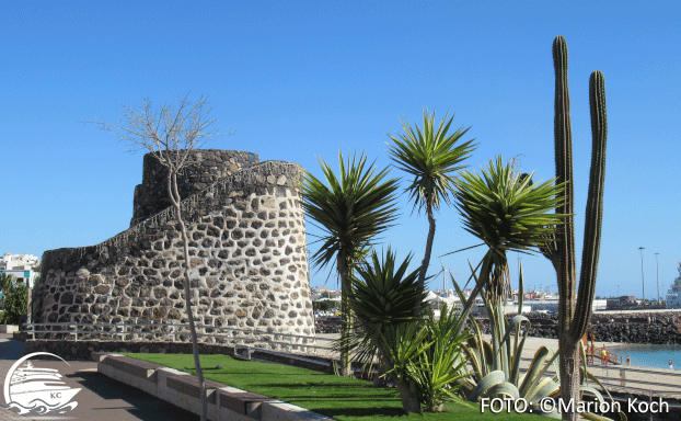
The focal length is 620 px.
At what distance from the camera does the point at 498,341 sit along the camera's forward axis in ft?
30.0

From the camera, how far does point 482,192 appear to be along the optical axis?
24.1 ft

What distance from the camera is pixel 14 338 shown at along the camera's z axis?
73.5 feet

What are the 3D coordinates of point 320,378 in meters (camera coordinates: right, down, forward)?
(-0.32, 2.63, 9.77)

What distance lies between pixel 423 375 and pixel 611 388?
5197mm

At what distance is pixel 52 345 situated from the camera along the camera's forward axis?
15.9 metres

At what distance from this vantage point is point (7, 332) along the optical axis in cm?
2833

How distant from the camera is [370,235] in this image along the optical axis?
27.0 feet

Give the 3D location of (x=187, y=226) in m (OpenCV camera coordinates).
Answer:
(-4.06, 0.42, 16.58)

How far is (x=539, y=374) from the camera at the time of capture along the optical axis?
30.0 feet

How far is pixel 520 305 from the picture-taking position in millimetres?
9672

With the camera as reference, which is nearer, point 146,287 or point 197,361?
point 197,361

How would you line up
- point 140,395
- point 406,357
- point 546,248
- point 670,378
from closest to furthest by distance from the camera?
point 406,357 < point 546,248 < point 140,395 < point 670,378

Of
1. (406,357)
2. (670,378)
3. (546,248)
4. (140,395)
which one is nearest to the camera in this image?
(406,357)

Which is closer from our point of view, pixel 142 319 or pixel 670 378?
pixel 142 319

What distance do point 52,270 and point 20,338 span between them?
4.01 m

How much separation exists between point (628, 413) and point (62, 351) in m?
13.1

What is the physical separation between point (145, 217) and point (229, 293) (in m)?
4.56

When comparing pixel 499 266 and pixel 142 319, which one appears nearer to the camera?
pixel 499 266

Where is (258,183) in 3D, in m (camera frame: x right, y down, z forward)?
(-2.23, -0.73, 17.08)

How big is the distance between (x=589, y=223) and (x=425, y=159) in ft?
8.16

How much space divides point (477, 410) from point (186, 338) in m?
10.4

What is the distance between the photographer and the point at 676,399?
9039 mm
